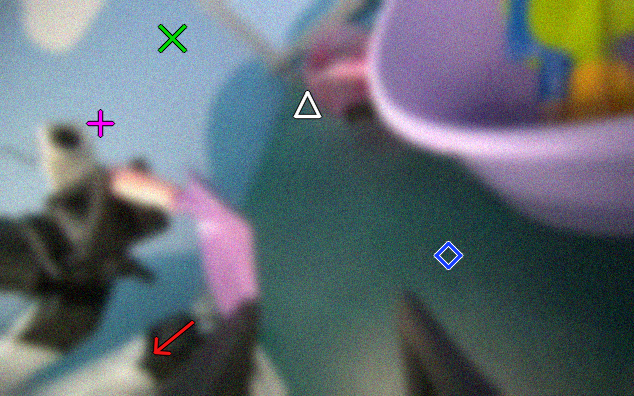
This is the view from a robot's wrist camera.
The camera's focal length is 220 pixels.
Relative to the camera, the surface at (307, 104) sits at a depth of 25 inches.
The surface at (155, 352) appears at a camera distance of 15 inches.
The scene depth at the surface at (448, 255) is 9 inches.
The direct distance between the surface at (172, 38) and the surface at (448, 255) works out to 31 inches.
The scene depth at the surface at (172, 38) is 24 inches.
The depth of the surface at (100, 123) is 21 inches.
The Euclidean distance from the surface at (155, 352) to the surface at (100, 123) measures 19 inches.
